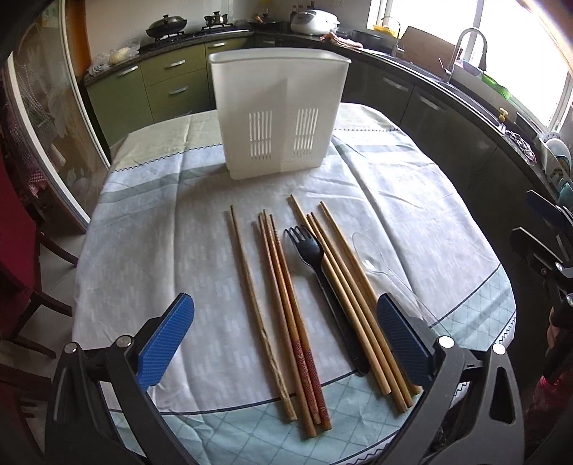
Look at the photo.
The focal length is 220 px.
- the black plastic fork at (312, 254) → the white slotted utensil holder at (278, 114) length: 15.1 cm
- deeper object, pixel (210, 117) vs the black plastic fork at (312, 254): Pixel (210, 117)
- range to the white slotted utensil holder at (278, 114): 21.1 cm
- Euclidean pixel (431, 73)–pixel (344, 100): 61.4 cm
